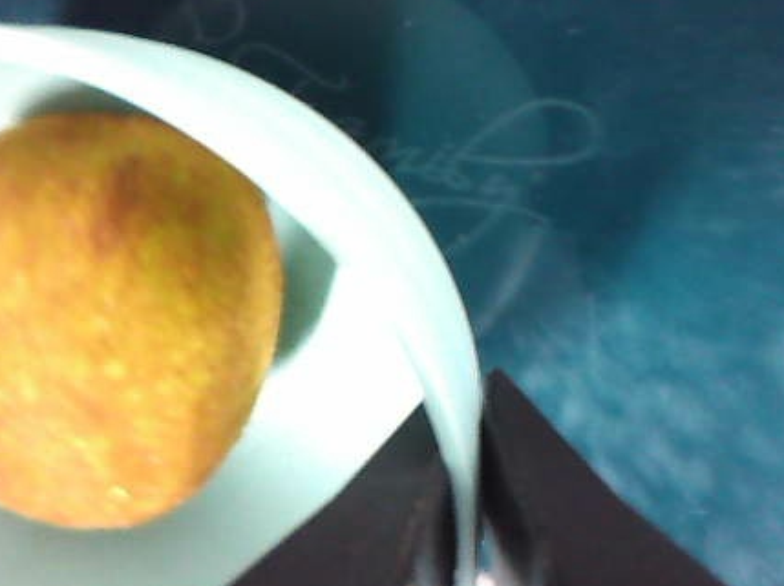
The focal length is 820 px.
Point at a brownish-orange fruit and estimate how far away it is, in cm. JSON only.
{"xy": [86, 291], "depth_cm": 11.3}
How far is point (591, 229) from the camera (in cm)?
16.3
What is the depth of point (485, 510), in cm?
10.9
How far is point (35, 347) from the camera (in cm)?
11.3
